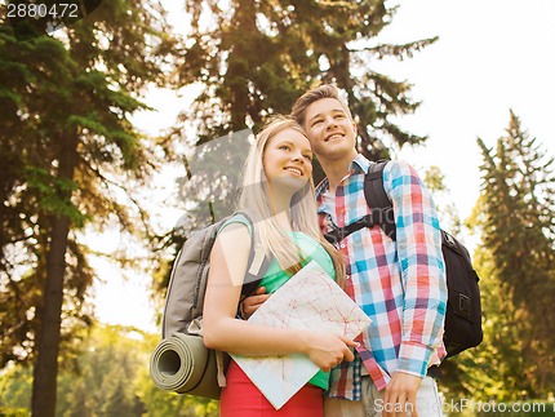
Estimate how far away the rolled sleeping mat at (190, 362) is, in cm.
207.6
